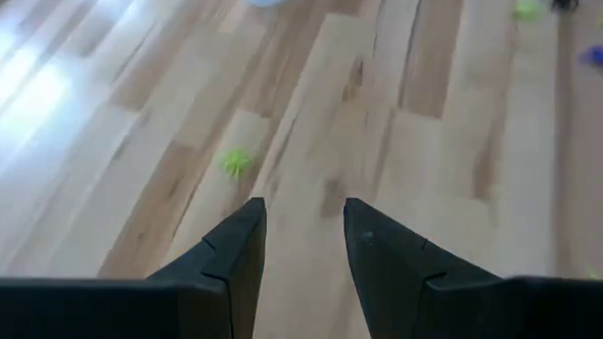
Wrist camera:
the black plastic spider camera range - 332 mm
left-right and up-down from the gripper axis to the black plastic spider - right: 280 mm; up: 91 mm
